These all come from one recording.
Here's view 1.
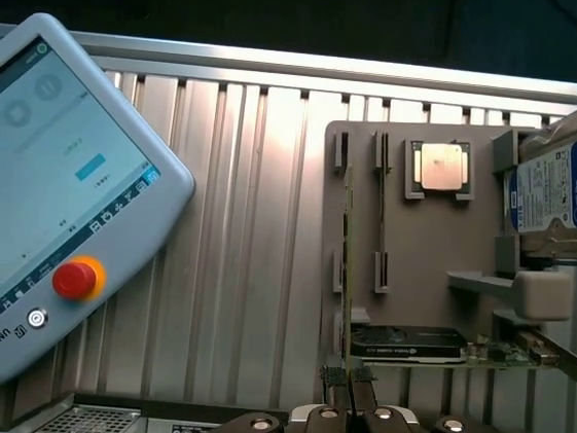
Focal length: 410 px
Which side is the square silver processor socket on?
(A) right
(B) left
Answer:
(A)
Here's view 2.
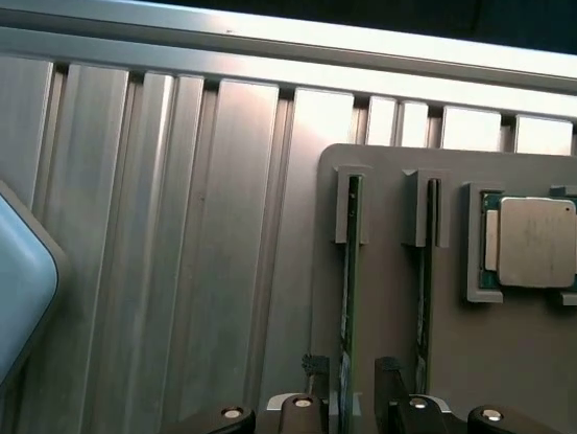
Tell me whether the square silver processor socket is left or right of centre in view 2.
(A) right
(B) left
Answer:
(A)
